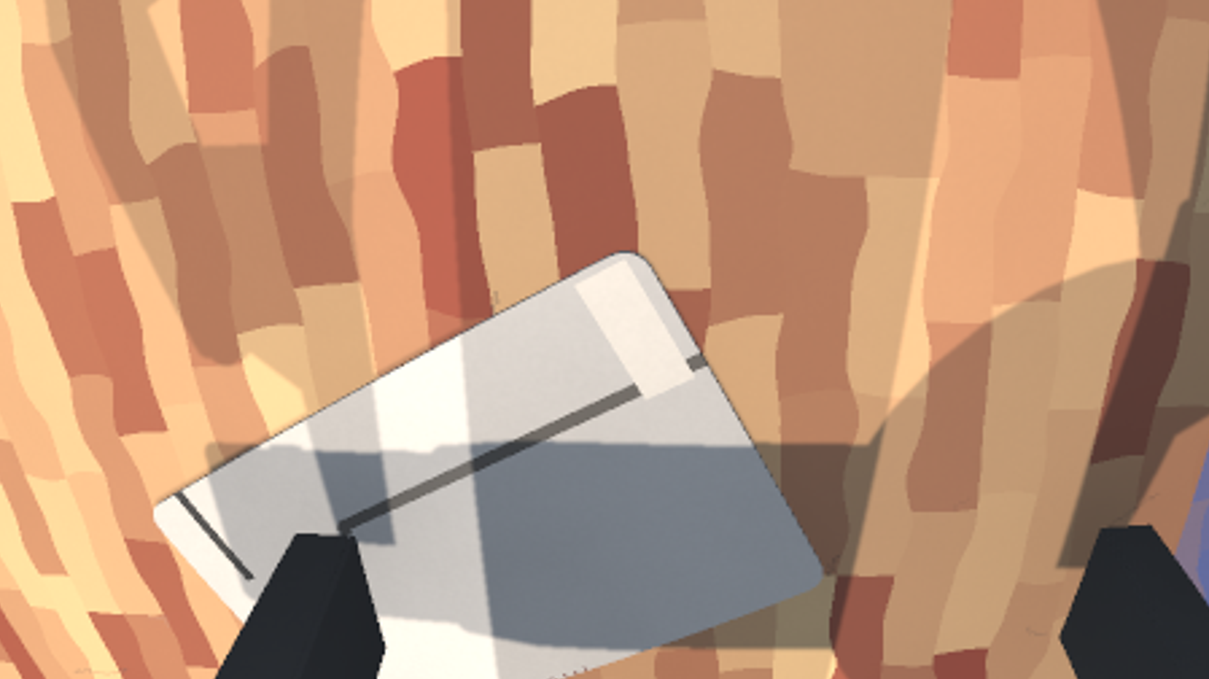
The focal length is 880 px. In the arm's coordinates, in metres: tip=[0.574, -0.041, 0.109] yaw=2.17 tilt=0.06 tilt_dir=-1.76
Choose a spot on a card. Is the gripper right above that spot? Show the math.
Card: at (518, 499)
Spot straight below the gripper: (735, 554)
Error right in the image ≈ -0.028 m
Error up in the image ≈ 0.008 m
Image right, in the arm's axes = (cos(yaw), sin(yaw)) = (cos(2.17), sin(2.17)) = (-0.564, 0.826)
Image up, in the arm's axes = (-sin(yaw), cos(yaw)) = (-0.826, -0.564)
Move = error right × image right + error up × image up = -0.028 × (-0.564, 0.826) + 0.008 × (-0.826, -0.564) = (0.009, -0.028) m
Goal = tip + move = (0.574, -0.041) + (0.009, -0.028) = (0.583, -0.069) m
Distance to move = √(0.009² + (-0.028)²) = 0.029 m
Lined up (within 0.02 m)? 0.029 ≥ 0.02, so no
